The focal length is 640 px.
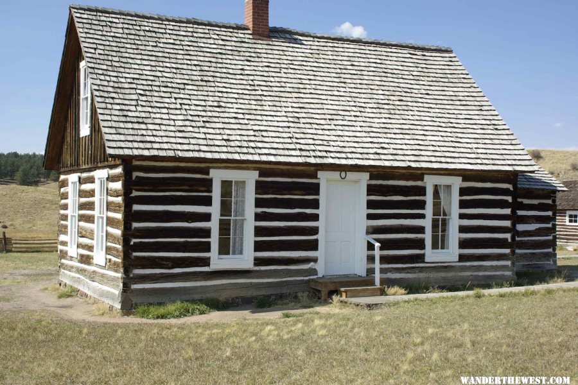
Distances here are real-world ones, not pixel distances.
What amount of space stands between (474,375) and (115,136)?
7739 millimetres

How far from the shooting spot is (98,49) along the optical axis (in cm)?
1402

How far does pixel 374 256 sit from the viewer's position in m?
14.4

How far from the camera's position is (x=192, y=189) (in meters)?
12.7

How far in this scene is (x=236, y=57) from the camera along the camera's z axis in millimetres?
15680

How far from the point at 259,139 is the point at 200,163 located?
1423 millimetres

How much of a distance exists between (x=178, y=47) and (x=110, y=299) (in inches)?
240

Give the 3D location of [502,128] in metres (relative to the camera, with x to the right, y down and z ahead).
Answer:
(5.53, -1.65, 16.64)

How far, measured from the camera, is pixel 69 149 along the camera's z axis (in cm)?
1681

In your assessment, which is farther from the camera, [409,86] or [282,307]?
[409,86]

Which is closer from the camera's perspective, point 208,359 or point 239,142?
point 208,359

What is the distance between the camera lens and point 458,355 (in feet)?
26.9

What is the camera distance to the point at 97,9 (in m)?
15.1

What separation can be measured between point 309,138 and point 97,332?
6174mm

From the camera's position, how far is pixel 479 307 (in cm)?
1171

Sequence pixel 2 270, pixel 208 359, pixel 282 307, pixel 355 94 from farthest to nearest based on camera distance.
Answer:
pixel 2 270 > pixel 355 94 > pixel 282 307 > pixel 208 359

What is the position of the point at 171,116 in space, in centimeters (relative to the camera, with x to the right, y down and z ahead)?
(-240, -155, 1308)

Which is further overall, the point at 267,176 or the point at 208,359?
the point at 267,176

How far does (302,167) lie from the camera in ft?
44.9

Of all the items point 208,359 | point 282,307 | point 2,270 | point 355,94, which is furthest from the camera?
point 2,270

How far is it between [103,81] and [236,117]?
2.83 m

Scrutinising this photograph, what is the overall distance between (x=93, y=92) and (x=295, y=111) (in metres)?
4.45

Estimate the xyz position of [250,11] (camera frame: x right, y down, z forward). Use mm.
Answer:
(-1022, -4773, 16906)
